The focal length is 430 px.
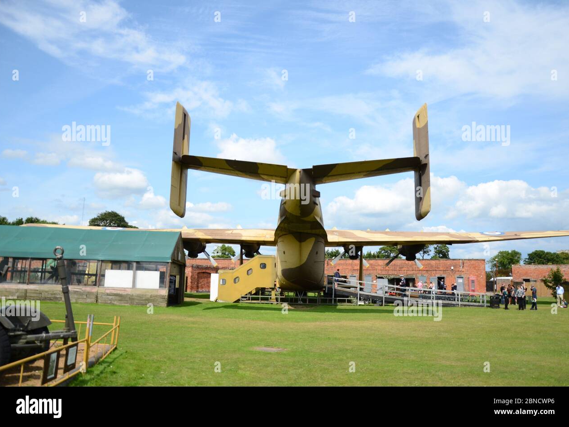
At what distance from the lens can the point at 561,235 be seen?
1209 inches

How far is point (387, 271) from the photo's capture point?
55910 millimetres

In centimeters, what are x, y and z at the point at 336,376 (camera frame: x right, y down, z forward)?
(102, 316, 838)

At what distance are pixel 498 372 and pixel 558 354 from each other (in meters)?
3.76

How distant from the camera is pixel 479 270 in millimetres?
53418

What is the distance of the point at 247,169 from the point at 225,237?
1762 centimetres

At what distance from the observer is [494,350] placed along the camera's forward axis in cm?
1187

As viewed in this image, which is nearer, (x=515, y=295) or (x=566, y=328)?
(x=566, y=328)

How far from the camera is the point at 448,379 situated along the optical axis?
27.0 ft

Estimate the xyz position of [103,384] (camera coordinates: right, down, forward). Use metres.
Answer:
(-3.04, 2.87, 7.25)

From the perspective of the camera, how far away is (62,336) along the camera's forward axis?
7454 mm

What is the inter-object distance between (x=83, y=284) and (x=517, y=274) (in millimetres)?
59315

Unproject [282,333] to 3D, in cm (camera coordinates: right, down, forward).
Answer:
(-8, 407, 1460)

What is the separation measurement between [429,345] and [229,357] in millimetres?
6006

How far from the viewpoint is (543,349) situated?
1219 cm

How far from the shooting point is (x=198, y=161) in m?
16.5

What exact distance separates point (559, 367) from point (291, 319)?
11641mm

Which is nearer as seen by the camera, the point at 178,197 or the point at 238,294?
the point at 178,197

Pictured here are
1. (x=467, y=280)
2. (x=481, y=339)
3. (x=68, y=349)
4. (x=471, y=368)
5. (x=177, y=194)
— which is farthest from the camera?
(x=467, y=280)

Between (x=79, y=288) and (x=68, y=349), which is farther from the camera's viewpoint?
(x=79, y=288)

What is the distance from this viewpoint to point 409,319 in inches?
802

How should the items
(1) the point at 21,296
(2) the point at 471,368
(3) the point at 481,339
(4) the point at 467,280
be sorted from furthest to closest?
1. (4) the point at 467,280
2. (1) the point at 21,296
3. (3) the point at 481,339
4. (2) the point at 471,368
